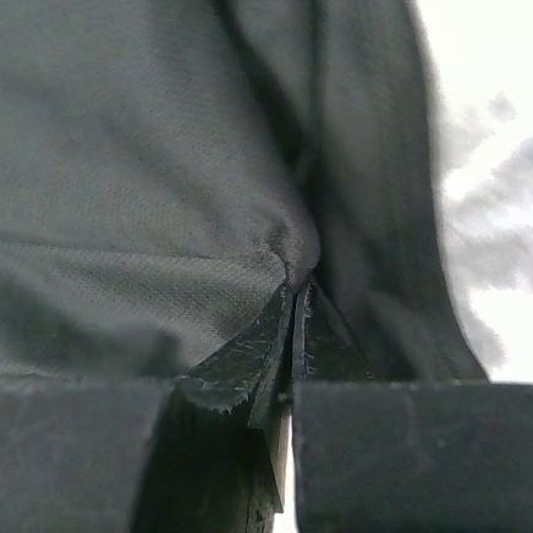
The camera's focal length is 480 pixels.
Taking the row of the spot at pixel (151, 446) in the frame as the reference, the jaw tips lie above it.
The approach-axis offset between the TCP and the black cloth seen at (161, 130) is 3 cm.
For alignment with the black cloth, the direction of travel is left.
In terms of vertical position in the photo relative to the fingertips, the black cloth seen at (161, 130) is further up.
